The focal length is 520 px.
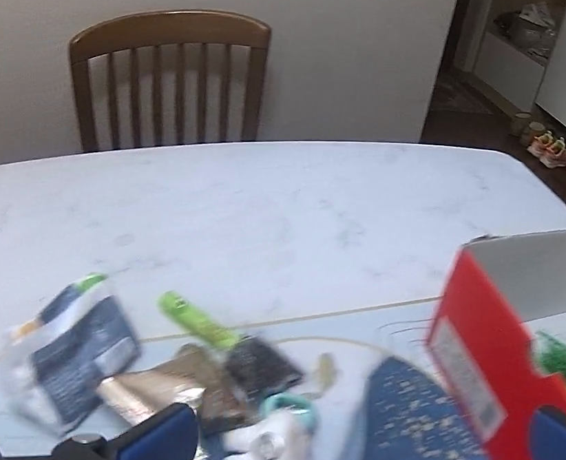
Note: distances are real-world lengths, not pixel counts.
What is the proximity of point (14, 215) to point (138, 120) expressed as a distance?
0.70m

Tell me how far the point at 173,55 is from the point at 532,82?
219.2 centimetres

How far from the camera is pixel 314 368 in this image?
15.51 inches

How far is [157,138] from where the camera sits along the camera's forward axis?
1.22 metres

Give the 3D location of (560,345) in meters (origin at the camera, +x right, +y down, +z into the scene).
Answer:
(0.257, 0.105, 0.420)

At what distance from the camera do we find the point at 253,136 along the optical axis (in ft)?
4.11

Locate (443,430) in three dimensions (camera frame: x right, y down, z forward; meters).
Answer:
(0.118, 0.151, 0.352)

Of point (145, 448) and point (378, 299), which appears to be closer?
point (145, 448)

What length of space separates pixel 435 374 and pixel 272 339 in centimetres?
13.7

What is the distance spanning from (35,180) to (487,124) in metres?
2.56

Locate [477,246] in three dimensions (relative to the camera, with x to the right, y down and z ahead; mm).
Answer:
(143, 11, 360)

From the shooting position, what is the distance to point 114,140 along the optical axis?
117.3cm

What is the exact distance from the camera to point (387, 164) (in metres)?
0.65

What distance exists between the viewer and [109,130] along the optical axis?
1176 mm

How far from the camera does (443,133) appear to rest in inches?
98.07

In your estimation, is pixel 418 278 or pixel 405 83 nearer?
pixel 418 278

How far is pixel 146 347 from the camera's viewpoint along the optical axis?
0.40m

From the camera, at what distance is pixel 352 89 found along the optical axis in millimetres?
1400

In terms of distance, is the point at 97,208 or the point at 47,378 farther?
the point at 97,208

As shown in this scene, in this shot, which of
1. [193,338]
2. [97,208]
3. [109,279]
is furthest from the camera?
[97,208]

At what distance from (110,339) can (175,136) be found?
0.93 m

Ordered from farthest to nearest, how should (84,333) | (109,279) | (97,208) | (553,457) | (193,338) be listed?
(97,208), (109,279), (193,338), (84,333), (553,457)

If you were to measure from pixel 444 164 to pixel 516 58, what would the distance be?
245.2 cm
